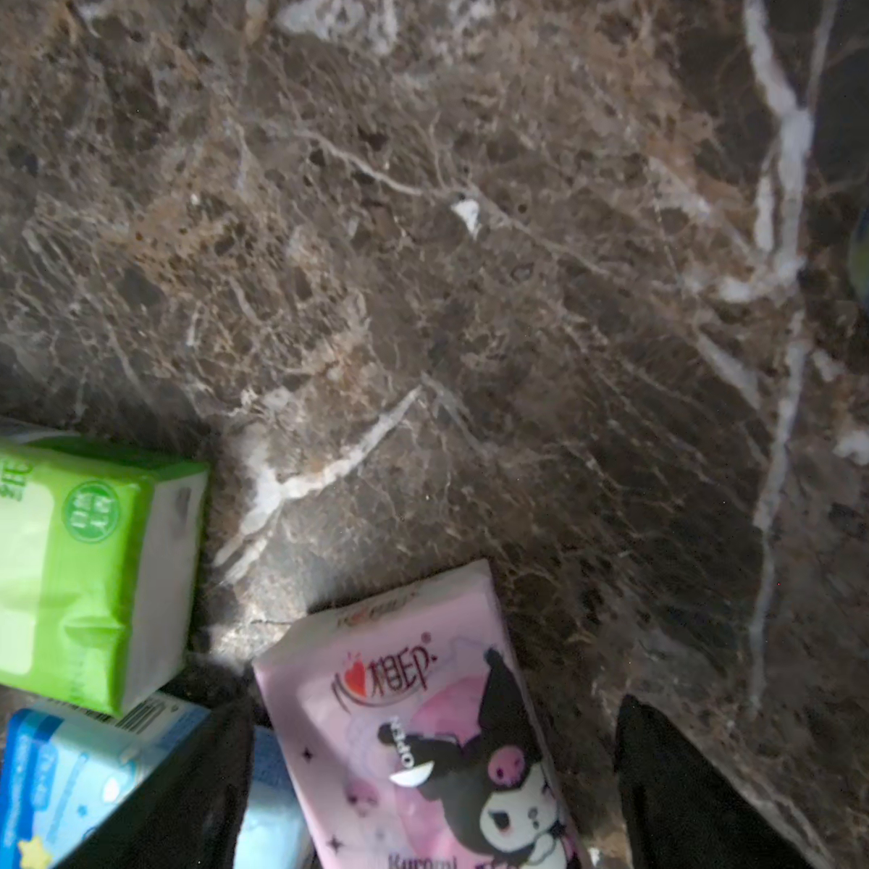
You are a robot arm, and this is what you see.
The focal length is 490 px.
Turn this picture upside down. Is the lime-green packet seen at <22, 563> then on the left or right of the pale pink plastic-wrapped tissue packet seen at <398, 704>?
A: right
B: left
Answer: A: right
The lime-green packet seen at <22, 563> would end up on which side, left or right, if the picture were turned through 180°?
A: right
B: left
Answer: A: right
